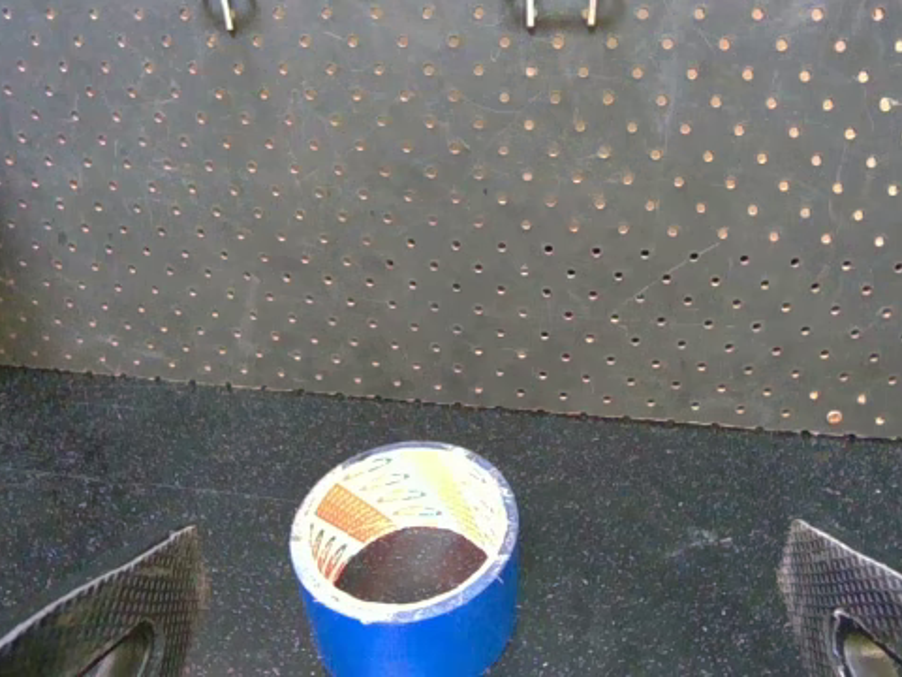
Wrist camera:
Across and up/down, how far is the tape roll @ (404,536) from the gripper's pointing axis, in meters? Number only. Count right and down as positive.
[-0.046, 0.148]
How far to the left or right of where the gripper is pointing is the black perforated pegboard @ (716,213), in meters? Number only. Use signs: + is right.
0.108
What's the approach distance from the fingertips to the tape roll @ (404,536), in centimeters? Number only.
14.3
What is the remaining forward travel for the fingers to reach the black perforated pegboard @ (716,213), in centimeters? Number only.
23.4
